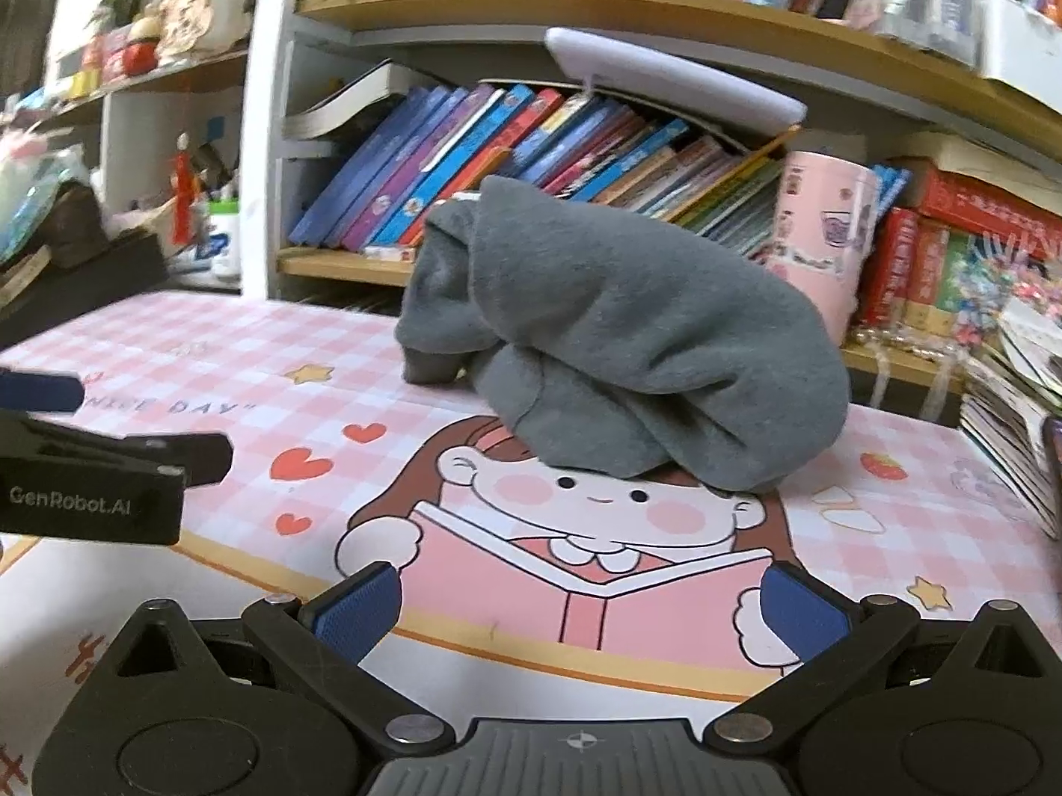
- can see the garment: 1
